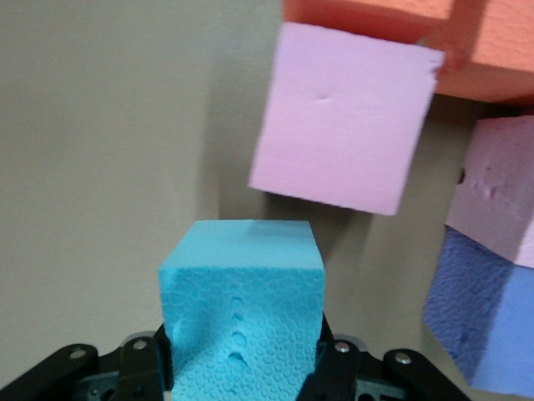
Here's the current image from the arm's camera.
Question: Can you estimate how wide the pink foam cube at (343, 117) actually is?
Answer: ~5.8 centimetres

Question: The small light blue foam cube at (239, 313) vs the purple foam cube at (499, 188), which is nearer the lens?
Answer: The small light blue foam cube

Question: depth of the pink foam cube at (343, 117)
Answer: ~12.1 centimetres

